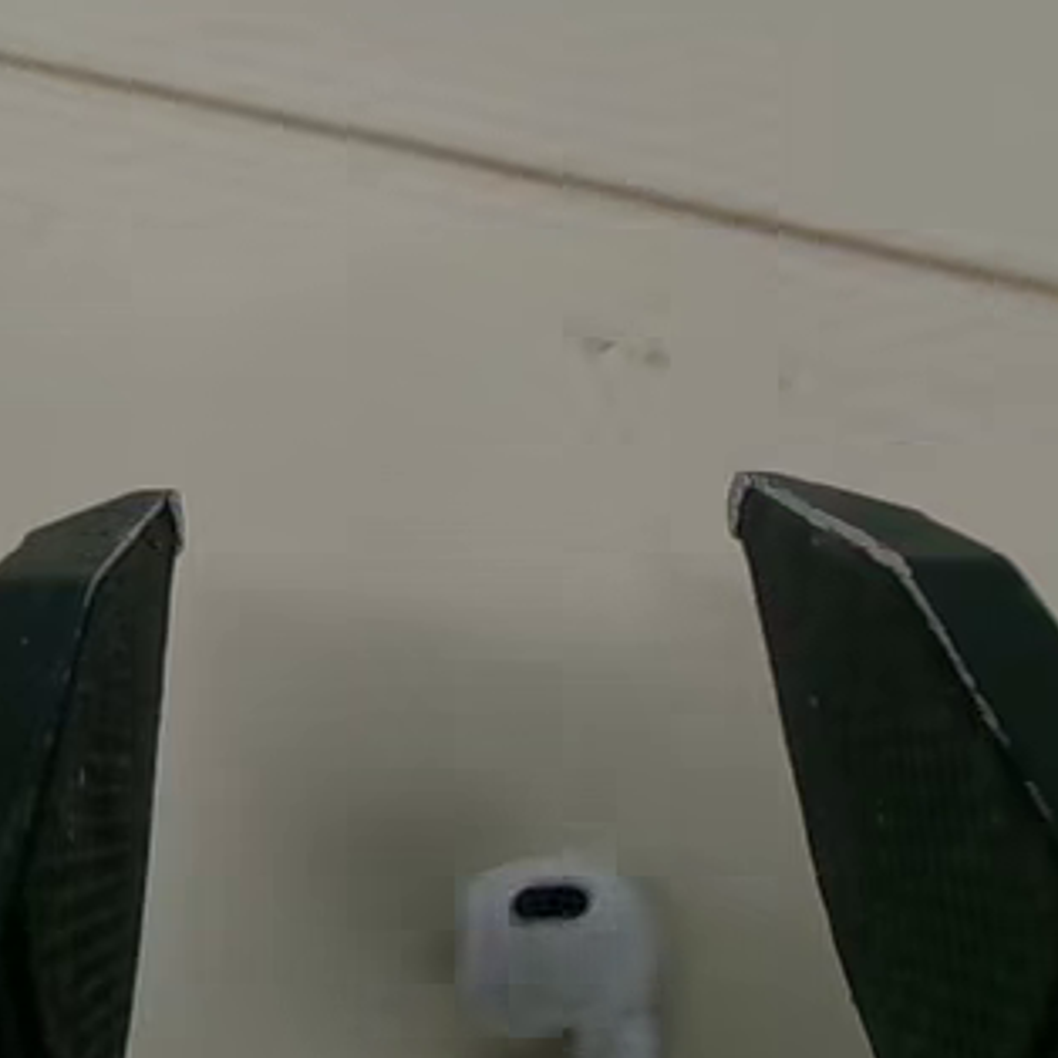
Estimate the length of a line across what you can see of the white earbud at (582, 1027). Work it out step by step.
Actual span ~ 1.3 cm
Opposite edges: (495, 1030), (656, 1025)
Apparent span = sqrt((656 - 495)**2 + (1030 - 1025)**2) = 161 px
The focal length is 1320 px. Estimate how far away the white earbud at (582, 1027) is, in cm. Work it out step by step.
Distance from the camera = focal length * actual span / apparent span = 1320 * 1.3 / 161 = 10.7 cm
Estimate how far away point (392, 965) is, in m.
0.108
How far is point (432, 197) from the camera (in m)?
0.164
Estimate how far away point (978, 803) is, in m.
0.065
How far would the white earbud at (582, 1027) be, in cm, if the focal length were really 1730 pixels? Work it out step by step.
Distance from the camera = focal length * actual span / apparent span = 1730 * 1.3 / 161 = 14.0 cm
